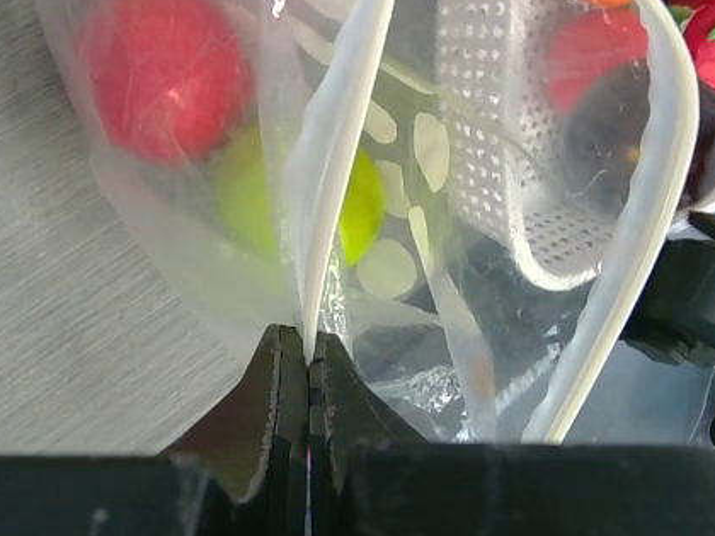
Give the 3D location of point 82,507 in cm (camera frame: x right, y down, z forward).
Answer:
(-1.3, 1.2, 3.2)

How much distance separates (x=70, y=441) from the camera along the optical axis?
347mm

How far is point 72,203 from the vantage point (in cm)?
31.0

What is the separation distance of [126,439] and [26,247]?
12.6 centimetres

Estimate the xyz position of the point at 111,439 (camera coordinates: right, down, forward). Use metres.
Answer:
(-0.136, 0.095, 0.362)

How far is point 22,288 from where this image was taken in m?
0.308

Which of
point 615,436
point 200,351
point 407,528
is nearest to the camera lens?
point 407,528

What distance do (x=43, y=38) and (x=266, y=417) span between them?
0.256 metres

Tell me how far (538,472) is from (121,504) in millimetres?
21

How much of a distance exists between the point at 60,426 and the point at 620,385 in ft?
1.855

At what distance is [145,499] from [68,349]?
0.329 meters

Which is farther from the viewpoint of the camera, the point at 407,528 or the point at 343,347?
the point at 343,347

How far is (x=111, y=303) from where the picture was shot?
33.8 centimetres

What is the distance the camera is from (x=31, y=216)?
0.301m

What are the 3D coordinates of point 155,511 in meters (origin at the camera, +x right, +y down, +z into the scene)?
(-0.010, 0.012, 0.032)

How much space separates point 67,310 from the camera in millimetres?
324

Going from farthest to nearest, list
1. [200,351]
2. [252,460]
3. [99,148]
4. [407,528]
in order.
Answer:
[200,351] → [99,148] → [252,460] → [407,528]

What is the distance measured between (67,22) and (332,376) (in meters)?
0.242

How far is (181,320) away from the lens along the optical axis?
366mm

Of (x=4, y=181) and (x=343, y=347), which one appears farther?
(x=4, y=181)

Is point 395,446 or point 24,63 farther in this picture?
point 24,63

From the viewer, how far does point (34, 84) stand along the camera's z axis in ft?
0.932

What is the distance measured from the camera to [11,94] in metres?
0.280
